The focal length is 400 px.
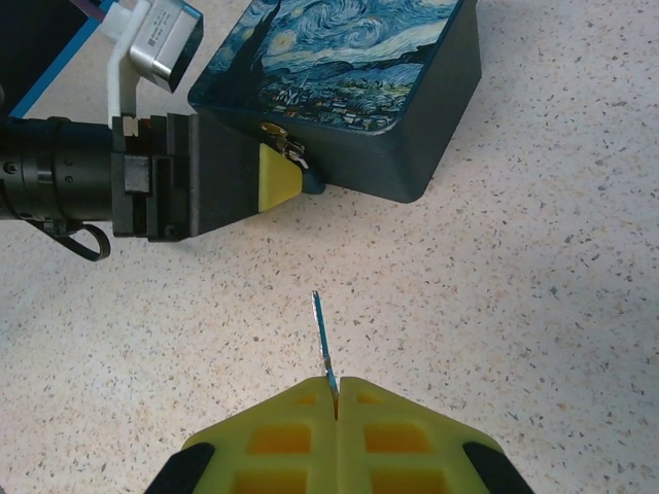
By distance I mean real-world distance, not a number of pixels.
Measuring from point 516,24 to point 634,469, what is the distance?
0.295 meters

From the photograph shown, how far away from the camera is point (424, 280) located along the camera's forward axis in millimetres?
243

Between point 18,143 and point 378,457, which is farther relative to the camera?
point 18,143

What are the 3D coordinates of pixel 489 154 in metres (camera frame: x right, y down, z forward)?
(0.103, -0.063, 0.262)

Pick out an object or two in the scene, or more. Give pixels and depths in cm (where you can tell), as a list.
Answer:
- key (323, 334)
- speckled desk (535, 309): 21.2 cm

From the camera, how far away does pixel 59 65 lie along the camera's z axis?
2.093ft

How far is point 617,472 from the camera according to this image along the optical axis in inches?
6.80

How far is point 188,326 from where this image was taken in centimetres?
29.7

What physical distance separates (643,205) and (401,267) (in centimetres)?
13.4

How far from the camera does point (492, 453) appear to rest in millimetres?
61

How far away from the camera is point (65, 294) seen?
0.368 m

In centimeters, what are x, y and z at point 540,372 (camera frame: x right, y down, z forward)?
(10.4, 6.0, 19.9)

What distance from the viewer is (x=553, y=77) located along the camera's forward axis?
0.268 meters

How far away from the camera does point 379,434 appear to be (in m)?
0.072

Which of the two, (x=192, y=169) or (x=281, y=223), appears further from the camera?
(x=281, y=223)

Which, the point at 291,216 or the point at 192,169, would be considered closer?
the point at 192,169

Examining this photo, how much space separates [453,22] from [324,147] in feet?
0.325

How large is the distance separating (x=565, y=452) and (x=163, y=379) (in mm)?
249
